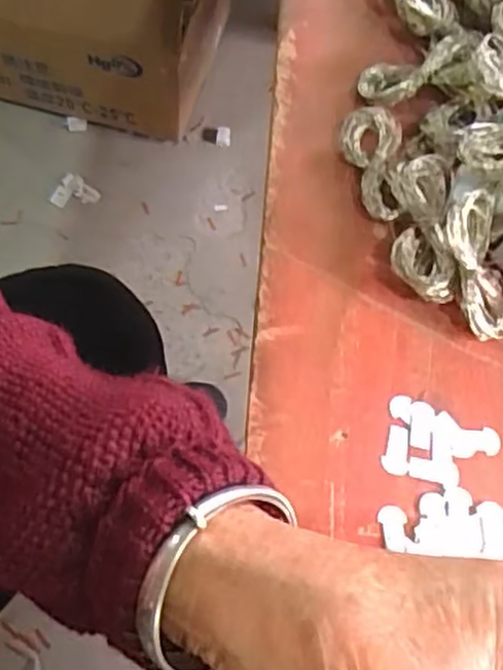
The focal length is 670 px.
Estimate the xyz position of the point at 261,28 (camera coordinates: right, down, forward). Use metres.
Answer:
(0.018, -0.498, 1.044)

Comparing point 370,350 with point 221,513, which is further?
point 370,350

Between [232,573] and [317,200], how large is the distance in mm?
171

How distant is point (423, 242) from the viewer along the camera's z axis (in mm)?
285

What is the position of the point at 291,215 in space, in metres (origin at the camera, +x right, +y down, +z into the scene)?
(0.017, -0.053, 0.294)

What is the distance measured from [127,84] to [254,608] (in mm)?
780

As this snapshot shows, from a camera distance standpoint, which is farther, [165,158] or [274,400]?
[165,158]

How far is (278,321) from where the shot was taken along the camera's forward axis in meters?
0.277

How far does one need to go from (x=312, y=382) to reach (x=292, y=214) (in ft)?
0.246

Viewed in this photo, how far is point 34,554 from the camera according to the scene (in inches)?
7.94

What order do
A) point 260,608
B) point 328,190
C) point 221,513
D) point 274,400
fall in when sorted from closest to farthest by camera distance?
1. point 260,608
2. point 221,513
3. point 274,400
4. point 328,190

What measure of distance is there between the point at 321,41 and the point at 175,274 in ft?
1.819

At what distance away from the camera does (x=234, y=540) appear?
0.616 feet

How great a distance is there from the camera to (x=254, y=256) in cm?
87.7

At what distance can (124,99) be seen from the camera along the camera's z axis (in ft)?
2.818

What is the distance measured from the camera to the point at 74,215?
90.2 cm

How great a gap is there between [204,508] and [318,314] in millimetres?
111

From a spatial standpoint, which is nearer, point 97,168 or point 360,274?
point 360,274

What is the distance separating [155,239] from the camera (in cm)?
88.8

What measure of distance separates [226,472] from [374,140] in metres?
0.177

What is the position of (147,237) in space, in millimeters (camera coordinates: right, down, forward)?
(-140, -132, 888)

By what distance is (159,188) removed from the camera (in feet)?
3.024

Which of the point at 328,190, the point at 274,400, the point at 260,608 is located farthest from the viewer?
the point at 328,190
